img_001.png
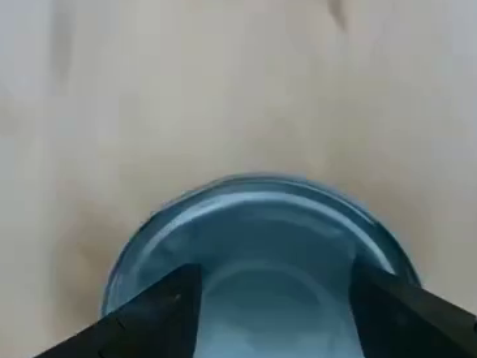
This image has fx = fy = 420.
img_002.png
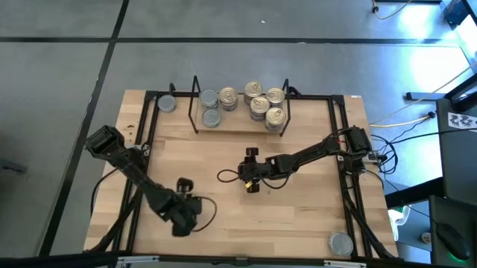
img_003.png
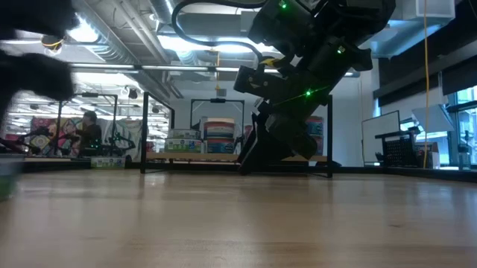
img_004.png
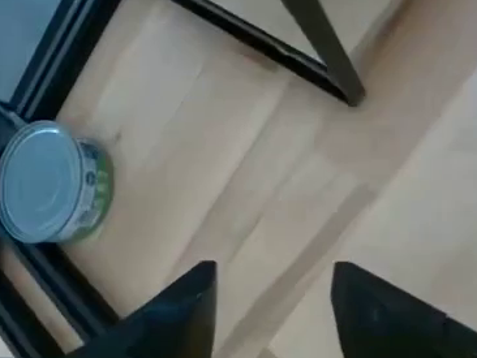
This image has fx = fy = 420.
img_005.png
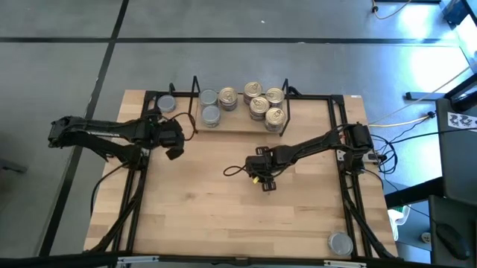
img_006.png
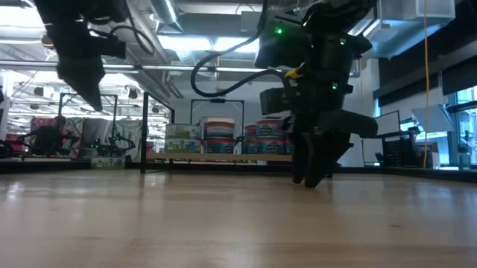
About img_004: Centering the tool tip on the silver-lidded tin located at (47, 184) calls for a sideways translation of 0.129 m to the left.
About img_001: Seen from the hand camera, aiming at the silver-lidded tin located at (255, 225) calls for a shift up.
